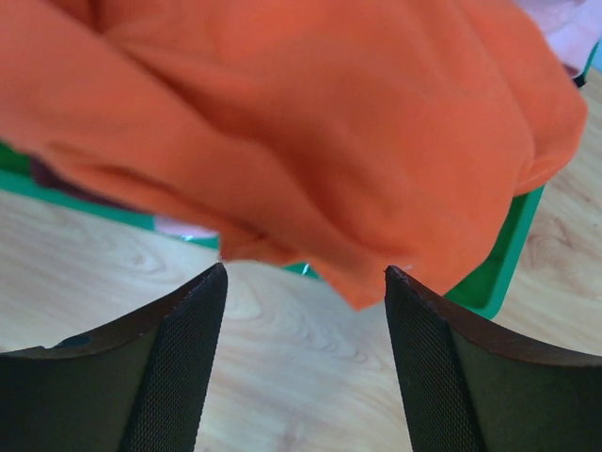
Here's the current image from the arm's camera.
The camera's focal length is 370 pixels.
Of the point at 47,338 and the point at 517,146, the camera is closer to the point at 517,146.
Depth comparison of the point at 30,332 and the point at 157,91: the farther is the point at 30,332.
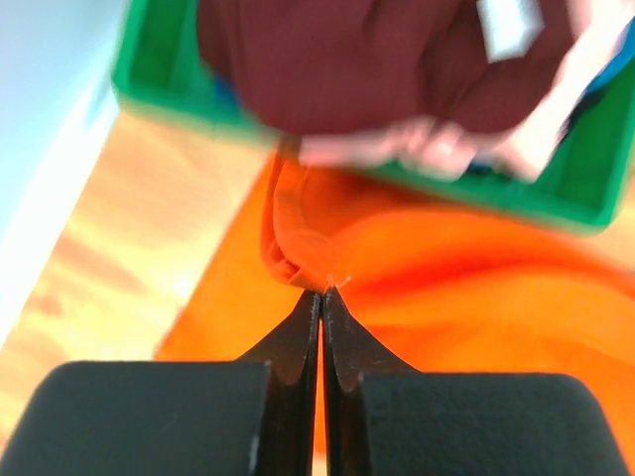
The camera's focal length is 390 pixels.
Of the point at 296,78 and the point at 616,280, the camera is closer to the point at 296,78.
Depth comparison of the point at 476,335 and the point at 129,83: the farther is the point at 476,335.
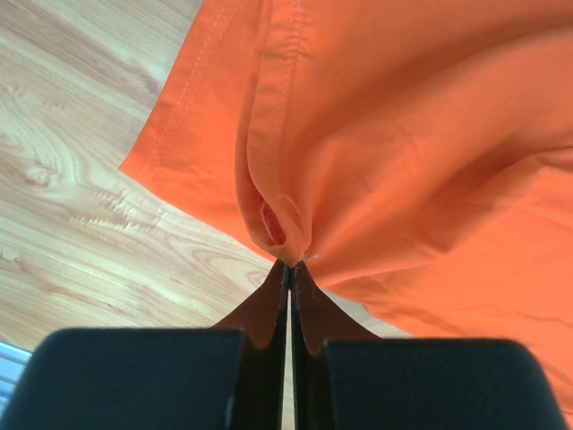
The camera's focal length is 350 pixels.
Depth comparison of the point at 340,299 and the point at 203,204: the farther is the point at 340,299.
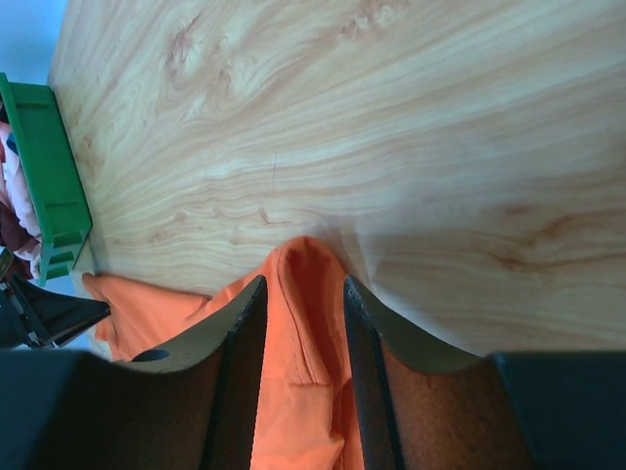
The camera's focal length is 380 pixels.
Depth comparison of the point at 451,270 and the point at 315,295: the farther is the point at 315,295.
